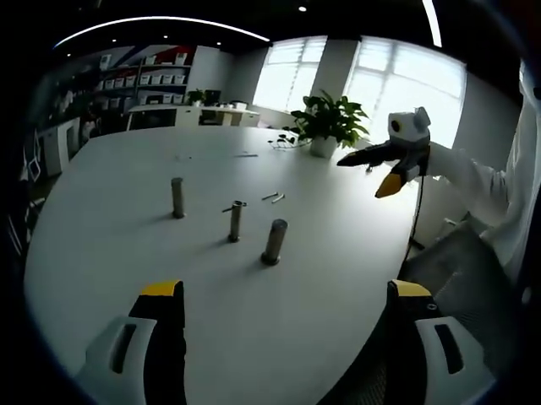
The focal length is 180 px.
Which is farther out, point (x=324, y=100) or point (x=165, y=112)?
Point (x=165, y=112).
Guess how far point (x=347, y=291) is from the lens.
About 22.3 cm.
what's the real distance point (x=347, y=291) to point (x=324, y=100)
About 87.4 cm.
From the camera, how far is point (x=257, y=254)?
About 24.8 cm.
How far into the scene is point (x=251, y=231), counting from the camera?
About 28.6 cm.
